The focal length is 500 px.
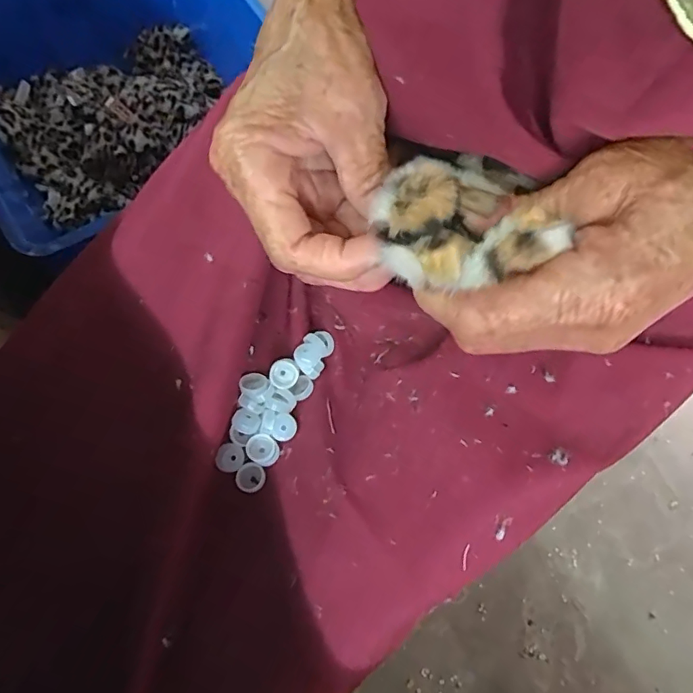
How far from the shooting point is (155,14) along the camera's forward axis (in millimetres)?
1031

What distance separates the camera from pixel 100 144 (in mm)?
903

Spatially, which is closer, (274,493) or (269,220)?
(269,220)

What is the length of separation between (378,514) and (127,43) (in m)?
1.163

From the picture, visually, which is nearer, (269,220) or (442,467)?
(269,220)

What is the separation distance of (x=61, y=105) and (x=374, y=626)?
1.085 metres

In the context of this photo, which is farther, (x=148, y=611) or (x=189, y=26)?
(x=189, y=26)

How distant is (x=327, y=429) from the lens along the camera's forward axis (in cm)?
29.1

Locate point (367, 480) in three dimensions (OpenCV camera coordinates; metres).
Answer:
(0.011, 0.069, 0.259)

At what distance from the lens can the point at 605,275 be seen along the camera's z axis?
15.8 centimetres

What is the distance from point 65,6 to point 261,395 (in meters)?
1.074

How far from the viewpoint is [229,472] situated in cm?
29.2

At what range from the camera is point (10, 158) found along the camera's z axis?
91.8cm

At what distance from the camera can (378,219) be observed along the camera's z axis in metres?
0.182

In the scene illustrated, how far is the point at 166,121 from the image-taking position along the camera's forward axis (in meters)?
0.945

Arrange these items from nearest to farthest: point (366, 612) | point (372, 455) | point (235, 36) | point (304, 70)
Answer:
point (304, 70) → point (366, 612) → point (372, 455) → point (235, 36)

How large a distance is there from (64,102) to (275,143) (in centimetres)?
100.2

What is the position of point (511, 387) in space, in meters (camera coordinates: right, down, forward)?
(0.089, 0.022, 0.271)

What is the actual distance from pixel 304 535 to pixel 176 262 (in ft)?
0.565

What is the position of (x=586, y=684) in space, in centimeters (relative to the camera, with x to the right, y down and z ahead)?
(39.0, 54.8, 81.6)

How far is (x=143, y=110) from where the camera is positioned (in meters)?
0.922

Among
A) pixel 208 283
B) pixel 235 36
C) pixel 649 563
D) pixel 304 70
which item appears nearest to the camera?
pixel 304 70

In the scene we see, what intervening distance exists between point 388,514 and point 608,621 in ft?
2.695
